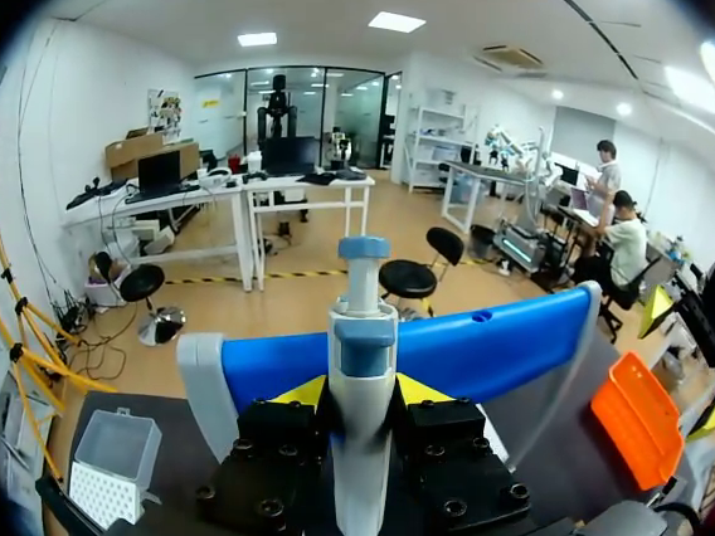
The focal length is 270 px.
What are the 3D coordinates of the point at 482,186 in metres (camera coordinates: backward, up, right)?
(-4.087, 1.407, 2.140)

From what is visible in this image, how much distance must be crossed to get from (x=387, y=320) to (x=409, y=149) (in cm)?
466.6

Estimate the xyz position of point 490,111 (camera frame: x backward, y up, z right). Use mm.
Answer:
(-4015, 3025, 2523)

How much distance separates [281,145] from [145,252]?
1.679 metres

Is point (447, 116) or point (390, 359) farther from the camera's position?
point (447, 116)

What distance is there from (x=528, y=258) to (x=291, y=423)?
2.645m

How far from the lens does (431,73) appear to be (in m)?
3.564

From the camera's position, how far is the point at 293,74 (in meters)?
4.232

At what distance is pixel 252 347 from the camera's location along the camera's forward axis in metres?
0.108

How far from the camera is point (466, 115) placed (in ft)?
13.081

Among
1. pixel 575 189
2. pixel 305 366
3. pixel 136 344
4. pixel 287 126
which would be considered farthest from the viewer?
pixel 287 126

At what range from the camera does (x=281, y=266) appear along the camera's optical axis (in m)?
2.089

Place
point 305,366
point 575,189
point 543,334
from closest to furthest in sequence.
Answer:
point 305,366 < point 543,334 < point 575,189

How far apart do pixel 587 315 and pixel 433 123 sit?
4.731m

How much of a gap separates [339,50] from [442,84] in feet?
6.726

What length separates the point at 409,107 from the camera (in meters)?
3.877

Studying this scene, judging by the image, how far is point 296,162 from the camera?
177.6 centimetres

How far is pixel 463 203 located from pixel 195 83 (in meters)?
5.606

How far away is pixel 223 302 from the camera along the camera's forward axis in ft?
5.414

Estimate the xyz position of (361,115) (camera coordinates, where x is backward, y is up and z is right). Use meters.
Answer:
(-5.058, 3.278, 0.091)

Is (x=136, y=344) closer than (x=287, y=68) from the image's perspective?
Yes

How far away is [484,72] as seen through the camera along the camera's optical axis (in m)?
3.583

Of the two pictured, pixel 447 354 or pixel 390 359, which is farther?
pixel 447 354
